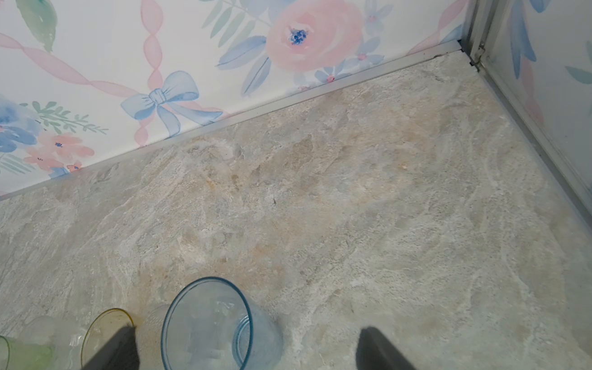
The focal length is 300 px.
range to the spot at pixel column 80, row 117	493 mm
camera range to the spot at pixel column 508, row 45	480 mm
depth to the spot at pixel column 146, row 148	568 mm
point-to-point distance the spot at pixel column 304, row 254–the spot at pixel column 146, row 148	378 mm
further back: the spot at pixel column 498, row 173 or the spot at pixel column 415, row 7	the spot at pixel column 415, row 7
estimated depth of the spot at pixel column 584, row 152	410 mm
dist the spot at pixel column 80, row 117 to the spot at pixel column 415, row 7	575 mm
